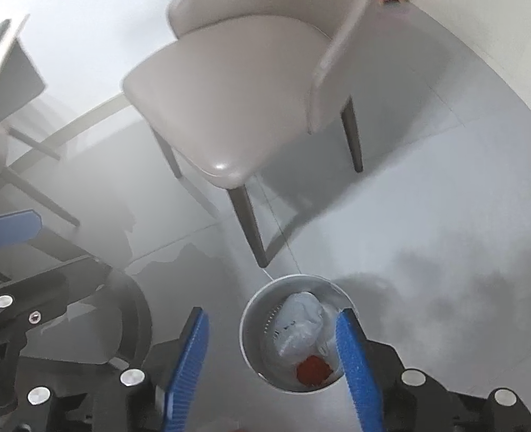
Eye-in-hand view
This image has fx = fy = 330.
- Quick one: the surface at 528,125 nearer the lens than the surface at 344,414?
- no
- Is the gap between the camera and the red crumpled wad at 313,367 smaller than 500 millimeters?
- no
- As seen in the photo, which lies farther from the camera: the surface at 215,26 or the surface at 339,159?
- the surface at 339,159
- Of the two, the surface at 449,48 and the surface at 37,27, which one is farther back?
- the surface at 449,48
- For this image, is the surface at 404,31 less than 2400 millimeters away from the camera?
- yes
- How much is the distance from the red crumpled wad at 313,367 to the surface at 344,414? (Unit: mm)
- 167 millimeters
